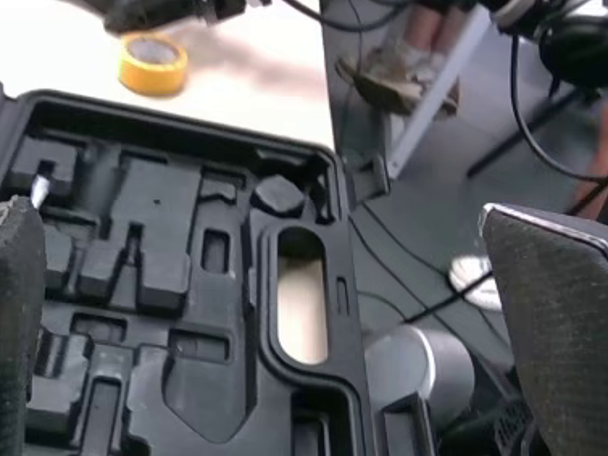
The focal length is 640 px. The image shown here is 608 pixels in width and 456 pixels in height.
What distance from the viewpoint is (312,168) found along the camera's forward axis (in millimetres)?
369

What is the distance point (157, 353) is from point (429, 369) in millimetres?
265

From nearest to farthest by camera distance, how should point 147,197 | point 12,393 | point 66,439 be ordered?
point 12,393
point 66,439
point 147,197

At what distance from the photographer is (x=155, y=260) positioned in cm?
29.5

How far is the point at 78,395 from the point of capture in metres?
0.24

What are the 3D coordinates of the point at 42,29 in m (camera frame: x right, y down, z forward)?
(-0.194, -0.148, 0.459)

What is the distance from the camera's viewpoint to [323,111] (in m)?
0.46

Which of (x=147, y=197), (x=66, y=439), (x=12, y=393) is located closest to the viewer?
(x=12, y=393)

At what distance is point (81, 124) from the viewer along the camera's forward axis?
346mm

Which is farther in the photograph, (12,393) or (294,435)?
(294,435)

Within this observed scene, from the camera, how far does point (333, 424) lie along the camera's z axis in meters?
0.28

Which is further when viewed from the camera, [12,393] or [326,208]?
[326,208]

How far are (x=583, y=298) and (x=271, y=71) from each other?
17.19 inches

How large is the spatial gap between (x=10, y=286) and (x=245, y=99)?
0.39 m

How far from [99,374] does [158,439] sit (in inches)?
1.61

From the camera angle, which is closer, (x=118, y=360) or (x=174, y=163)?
(x=118, y=360)

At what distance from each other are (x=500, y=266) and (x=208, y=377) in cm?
19.3

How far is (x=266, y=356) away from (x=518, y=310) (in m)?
0.19

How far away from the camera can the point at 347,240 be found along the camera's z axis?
33.9 cm

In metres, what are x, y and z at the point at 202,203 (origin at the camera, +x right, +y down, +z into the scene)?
(-0.056, -0.013, 0.345)

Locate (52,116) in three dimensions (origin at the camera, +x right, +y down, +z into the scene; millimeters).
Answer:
(-141, -63, 344)

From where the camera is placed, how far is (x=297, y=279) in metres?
0.33

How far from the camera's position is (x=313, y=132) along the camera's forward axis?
1.442 feet
